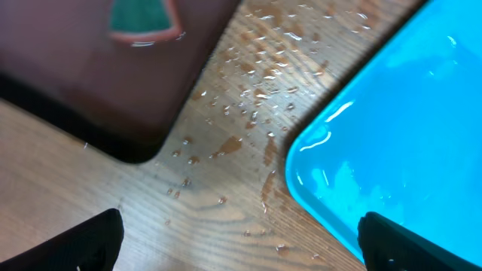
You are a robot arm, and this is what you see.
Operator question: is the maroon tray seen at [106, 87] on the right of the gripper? No.
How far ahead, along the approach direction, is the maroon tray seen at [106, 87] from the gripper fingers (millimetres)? 139 mm.
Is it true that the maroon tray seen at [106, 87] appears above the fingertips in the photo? Yes.
